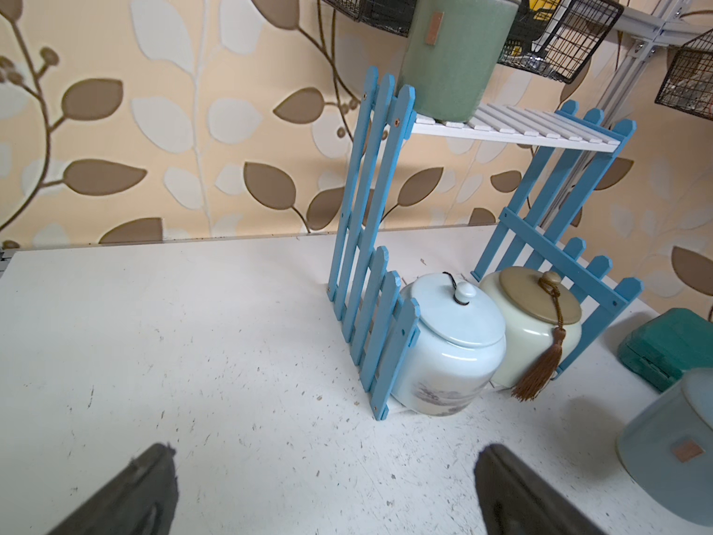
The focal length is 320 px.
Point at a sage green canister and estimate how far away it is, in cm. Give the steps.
Location: (459, 30)
Opposite edges: (408, 43), (494, 65)
Apparent size = sqrt((494 - 408)**2 + (65 - 43)**2) = 89 px
Actual size ~ 7.3 cm
Depth = focal length * actual size / apparent size = 320 * 7.3 / 89 = 26.2 cm
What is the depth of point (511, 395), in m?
0.420
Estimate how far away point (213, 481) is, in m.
0.292
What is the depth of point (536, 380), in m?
0.371
